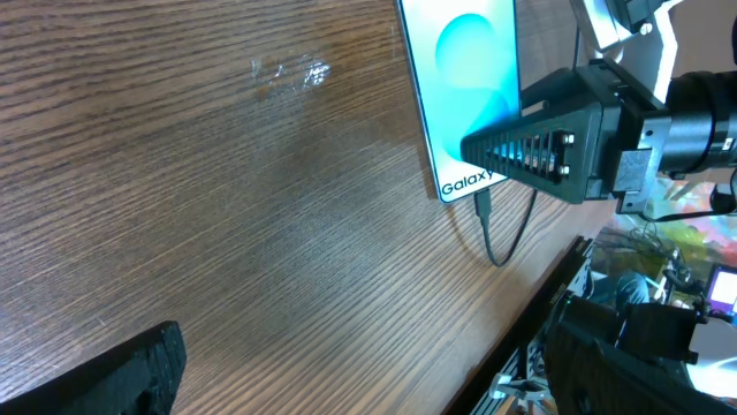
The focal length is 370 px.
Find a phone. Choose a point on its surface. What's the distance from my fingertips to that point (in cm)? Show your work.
Where the fingertips would meet: pixel (365, 341), depth: about 9.5 cm
Phone: pixel (458, 30), depth: about 21.3 cm
Ahead = object depth - fingertip depth = 21.3 - 9.5 = 11.8 cm
Right of the fingertips: about 5.2 cm
Down from the fingertips: about -13.6 cm
Straight-line distance = sqrt(ahead^2 + right^2 + down^2) = sqrt(11.8^2 + 5.2^2 + (-13.6)^2) = 18.7 cm
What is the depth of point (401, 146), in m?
0.23
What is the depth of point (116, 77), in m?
0.12
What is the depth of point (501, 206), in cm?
35.6
